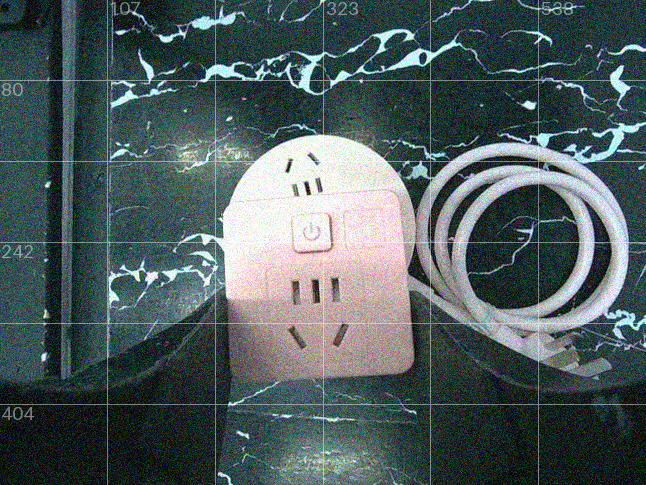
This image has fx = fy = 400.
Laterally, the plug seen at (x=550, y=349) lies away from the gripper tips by 0.113 m right.
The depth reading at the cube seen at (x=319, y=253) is 0.128 m.
